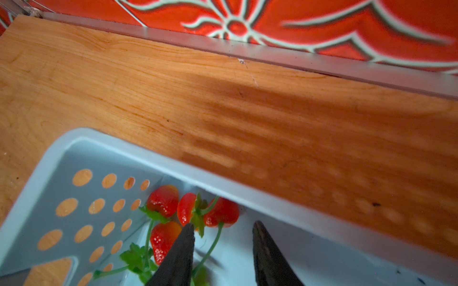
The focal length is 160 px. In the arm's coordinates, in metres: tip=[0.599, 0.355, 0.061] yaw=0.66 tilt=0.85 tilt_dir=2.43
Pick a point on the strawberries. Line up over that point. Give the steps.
Strawberries: at (163, 200)
Spot straight below the gripper: (233, 226)
Gap right in the picture ≈ -0.054 m
Gap up in the picture ≈ 0.017 m
Picture right, in the arm's axes = (cos(yaw), sin(yaw)) = (cos(0.66), sin(0.66)) = (0.790, 0.613)
Picture up, in the arm's axes = (-sin(yaw), cos(yaw)) = (-0.613, 0.790)
Move = gap right · picture right + gap up · picture up = -0.054 · (0.790, 0.613) + 0.017 · (-0.613, 0.790) = (-0.053, -0.020) m
New position = tip + move = (0.599, 0.355) + (-0.053, -0.020) = (0.546, 0.335) m
Distance to move = √((-0.053)² + (-0.020)²) = 0.057 m
Lined up to begin with (within 0.02 m)? 0.057 ≥ 0.02, so no
